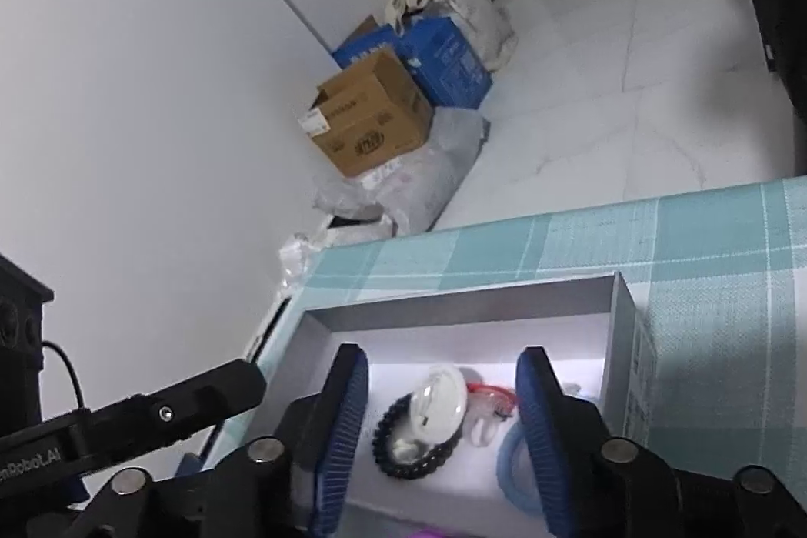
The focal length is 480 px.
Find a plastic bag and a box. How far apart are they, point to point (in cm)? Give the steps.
Plastic bag: pixel (414, 185), depth: about 108.7 cm
Box: pixel (371, 115), depth: about 110.4 cm
Offset across the image: about 20.0 cm
Depth offset = 110.4 - 108.7 = 1.7 cm
Straight-line distance = sqrt(offset across the image^2 + depth offset^2) = sqrt(20.0^2 + 1.7^2) = 20.1 cm
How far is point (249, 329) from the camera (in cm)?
107.5
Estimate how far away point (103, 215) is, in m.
0.82
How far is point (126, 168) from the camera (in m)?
0.86
